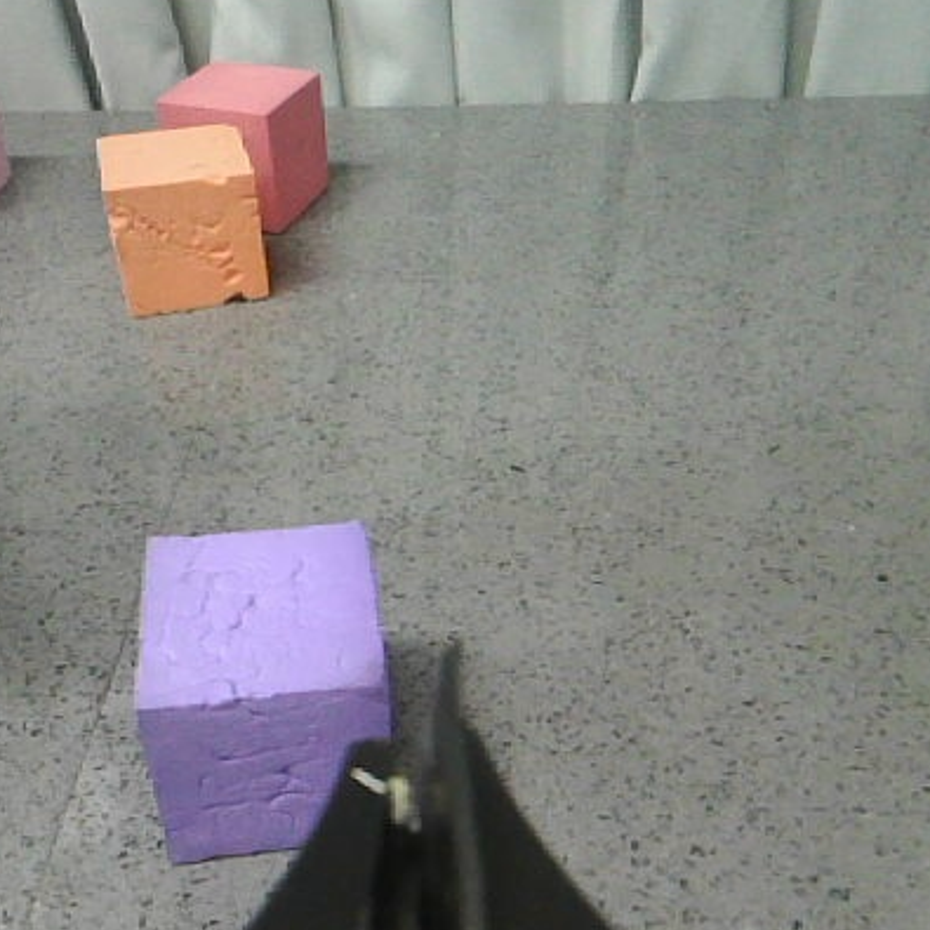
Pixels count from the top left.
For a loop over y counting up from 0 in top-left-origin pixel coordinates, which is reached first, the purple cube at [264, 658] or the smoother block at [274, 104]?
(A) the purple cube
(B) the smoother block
(B)
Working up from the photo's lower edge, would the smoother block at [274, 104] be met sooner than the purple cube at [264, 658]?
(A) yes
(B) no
(B)
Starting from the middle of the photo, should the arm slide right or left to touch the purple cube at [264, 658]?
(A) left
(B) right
(A)
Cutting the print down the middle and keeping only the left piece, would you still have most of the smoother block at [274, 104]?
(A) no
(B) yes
(B)
